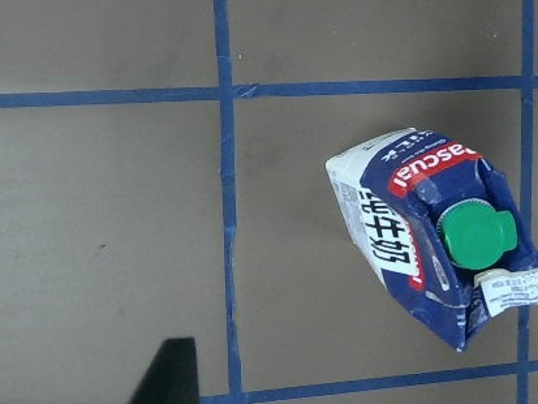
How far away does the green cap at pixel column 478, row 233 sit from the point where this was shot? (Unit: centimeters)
Its depth is about 28.9 cm.
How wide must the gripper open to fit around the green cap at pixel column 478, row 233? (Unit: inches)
Somewhere near 1.4 in.
